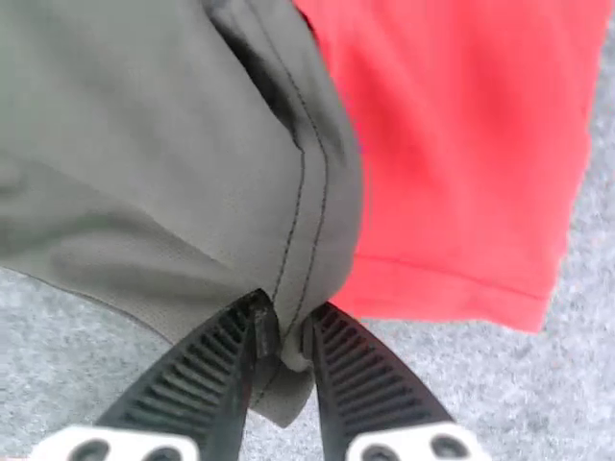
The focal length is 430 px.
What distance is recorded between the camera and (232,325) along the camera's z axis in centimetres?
11.0

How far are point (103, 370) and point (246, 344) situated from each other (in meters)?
0.15

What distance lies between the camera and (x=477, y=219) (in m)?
0.19

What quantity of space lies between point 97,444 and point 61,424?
0.19 metres

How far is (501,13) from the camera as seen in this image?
0.17 m

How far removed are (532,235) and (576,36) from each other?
0.277ft

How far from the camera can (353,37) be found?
0.16 m

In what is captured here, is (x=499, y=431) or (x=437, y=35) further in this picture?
(x=499, y=431)

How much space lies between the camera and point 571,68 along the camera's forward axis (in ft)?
0.58

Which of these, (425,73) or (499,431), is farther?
(499,431)

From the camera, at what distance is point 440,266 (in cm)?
20.1

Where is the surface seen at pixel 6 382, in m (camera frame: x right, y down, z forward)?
(-0.155, 0.076, 0.216)

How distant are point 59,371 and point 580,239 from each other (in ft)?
0.90

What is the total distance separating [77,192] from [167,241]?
0.133ft

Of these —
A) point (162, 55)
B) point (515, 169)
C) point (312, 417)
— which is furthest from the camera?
point (312, 417)

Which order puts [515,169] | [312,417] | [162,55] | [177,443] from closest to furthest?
[177,443] → [162,55] → [515,169] → [312,417]

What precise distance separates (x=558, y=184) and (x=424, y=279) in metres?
0.07

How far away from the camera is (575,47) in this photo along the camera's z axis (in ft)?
0.58

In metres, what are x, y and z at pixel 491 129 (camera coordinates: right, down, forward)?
(0.072, -0.042, 0.180)

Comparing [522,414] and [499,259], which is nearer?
[499,259]

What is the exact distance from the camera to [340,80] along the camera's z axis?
6.64 inches

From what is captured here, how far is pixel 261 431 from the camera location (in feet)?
0.79

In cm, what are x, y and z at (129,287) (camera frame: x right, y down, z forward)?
(-7.7, 2.3, 17.9)
